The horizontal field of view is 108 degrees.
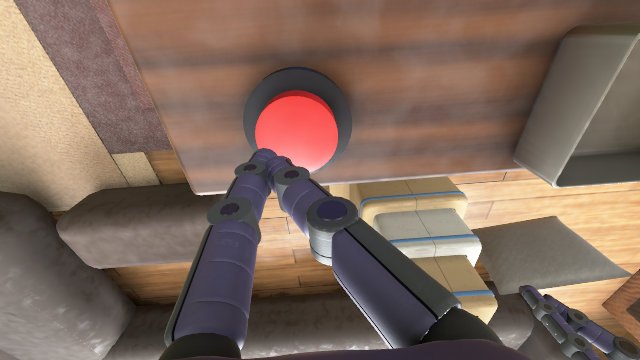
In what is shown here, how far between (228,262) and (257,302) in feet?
5.606

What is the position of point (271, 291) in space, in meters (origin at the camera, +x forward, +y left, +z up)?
(1.752, 0.364, -0.836)

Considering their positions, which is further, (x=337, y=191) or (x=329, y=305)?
(x=329, y=305)

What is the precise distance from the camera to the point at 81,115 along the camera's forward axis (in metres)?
0.979

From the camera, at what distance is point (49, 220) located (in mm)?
1109

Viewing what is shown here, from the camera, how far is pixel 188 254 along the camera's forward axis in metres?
1.063

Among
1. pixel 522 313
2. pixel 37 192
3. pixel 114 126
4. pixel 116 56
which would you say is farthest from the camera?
pixel 522 313

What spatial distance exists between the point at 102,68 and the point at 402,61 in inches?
46.08

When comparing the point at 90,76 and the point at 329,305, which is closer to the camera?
the point at 90,76

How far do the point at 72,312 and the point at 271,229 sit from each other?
105.7 centimetres

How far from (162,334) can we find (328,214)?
6.152 ft

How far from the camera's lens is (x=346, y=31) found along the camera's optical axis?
0.209 metres

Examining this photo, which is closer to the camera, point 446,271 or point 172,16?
point 172,16

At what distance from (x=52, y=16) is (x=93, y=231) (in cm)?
79.5

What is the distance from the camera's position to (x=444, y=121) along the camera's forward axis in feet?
0.845

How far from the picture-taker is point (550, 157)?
23.4cm

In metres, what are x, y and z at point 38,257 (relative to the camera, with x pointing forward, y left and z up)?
(1.046, 1.260, -0.347)

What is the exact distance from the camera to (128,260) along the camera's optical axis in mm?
1071

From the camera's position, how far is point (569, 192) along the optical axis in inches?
52.20

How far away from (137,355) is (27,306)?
60.9 centimetres

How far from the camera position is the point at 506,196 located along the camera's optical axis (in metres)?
1.327

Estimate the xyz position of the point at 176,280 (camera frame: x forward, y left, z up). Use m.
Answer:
(1.643, 1.009, -0.707)

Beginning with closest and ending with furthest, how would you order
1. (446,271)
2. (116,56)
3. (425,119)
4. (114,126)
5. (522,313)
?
(425,119)
(446,271)
(116,56)
(114,126)
(522,313)
